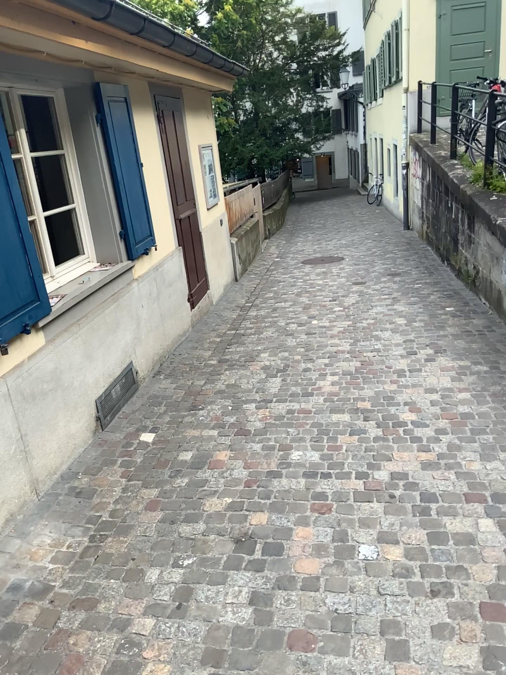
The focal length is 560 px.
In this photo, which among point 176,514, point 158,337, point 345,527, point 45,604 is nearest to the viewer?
point 45,604

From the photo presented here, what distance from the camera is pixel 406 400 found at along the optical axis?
3672 mm

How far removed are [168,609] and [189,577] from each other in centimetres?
17

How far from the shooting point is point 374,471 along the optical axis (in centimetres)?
288

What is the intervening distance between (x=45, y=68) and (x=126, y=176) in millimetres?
1014

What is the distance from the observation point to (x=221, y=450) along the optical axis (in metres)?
3.28

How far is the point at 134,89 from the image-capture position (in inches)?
183

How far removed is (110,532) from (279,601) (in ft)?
3.03

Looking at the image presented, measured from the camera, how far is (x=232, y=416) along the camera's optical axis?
3.73 m

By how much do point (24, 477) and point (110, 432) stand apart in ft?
3.00

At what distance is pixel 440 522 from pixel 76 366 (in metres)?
2.18

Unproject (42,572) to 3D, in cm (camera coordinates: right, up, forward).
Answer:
(-89, -102, 237)

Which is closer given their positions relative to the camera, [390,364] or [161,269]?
[390,364]

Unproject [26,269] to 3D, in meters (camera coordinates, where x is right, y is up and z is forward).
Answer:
(-1.15, 0.31, 2.86)

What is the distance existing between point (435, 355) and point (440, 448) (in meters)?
1.47

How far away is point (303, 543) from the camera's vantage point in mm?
2387

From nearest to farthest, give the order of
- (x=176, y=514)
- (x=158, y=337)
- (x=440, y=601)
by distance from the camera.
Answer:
1. (x=440, y=601)
2. (x=176, y=514)
3. (x=158, y=337)

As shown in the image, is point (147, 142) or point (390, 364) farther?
point (147, 142)

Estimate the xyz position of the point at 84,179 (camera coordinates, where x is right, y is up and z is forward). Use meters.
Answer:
(-1.19, 1.07, 3.98)

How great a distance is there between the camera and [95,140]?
395 cm

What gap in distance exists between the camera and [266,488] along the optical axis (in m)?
2.84

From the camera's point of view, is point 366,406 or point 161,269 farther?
point 161,269

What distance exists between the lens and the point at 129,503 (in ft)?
9.26
